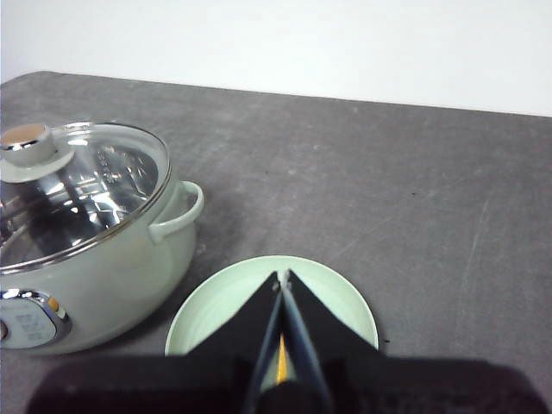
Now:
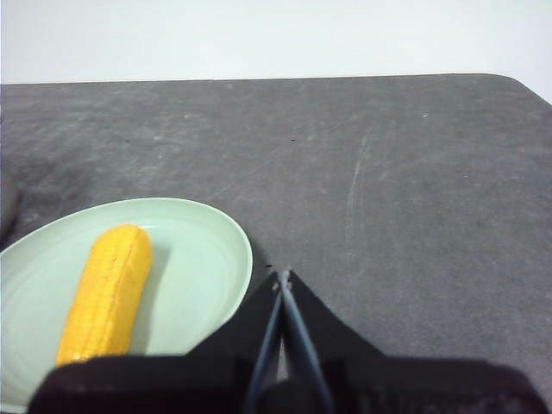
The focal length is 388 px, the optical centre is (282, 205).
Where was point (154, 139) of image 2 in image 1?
[289, 173]
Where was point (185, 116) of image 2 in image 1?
[315, 147]
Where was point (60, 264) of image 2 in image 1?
[229, 304]
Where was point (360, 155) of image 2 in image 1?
[480, 226]
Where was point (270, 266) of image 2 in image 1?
[388, 341]
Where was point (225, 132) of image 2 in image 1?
[351, 173]
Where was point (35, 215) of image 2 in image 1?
[204, 246]
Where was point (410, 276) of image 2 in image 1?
hidden
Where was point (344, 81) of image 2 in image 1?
[472, 116]
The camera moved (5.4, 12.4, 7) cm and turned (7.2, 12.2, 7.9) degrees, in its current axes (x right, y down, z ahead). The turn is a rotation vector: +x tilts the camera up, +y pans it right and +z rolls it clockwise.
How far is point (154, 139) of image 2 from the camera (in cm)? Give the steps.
In image 1: (289, 173)
Lens distortion: small
Without the rotation = (289, 173) rotated by (-7.2, -12.2, -7.9) degrees = (204, 227)
Parallax in y = 227 - 139 = 88 px
Pixels from centre = 227 - 205 = 22 px
Depth = (focal length * move down - pixels from centre * move ahead) / parallax = (388 * 12.4 - 22 * 7) / 88 = (4811.2 - 154) / 88 = 4657.2 / 88 = 52.9 cm
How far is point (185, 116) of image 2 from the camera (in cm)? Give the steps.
In image 1: (315, 147)
Lens distortion: small
Without the rotation = (315, 147) rotated by (-7.2, -12.2, -7.9) degrees = (227, 198)
Parallax in y = 198 - 116 = 82 px
Pixels from centre = 198 - 205 = -7 px
Depth = (focal length * move down - pixels from centre * move ahead) / parallax = (388 * 12.4 - (-7) * 7) / 82 = (4811.2 - (-49)) / 82 = 4860.2 / 82 = 59.3 cm
